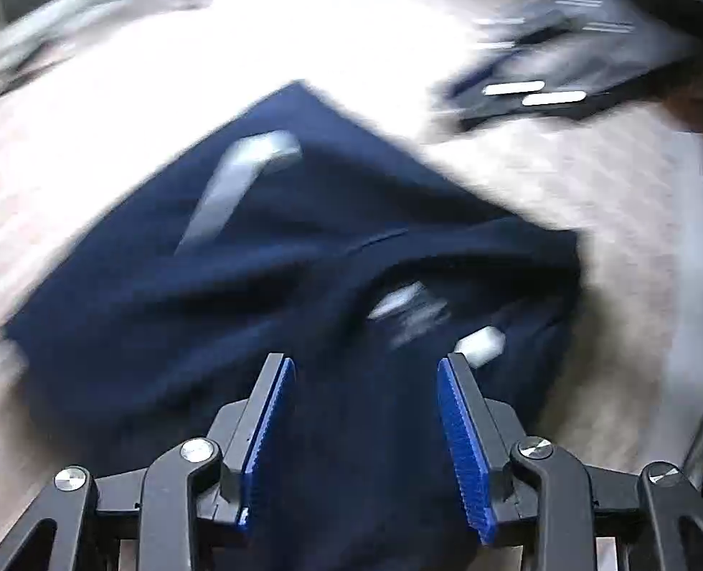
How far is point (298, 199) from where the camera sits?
22.9 cm

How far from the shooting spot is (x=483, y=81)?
0.551 ft

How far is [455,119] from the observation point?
0.169m

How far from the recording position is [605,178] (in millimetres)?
335

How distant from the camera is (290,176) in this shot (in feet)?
0.774

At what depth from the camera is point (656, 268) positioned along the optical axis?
11.52 inches

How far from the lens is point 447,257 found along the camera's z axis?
213 millimetres

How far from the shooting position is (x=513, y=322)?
207mm
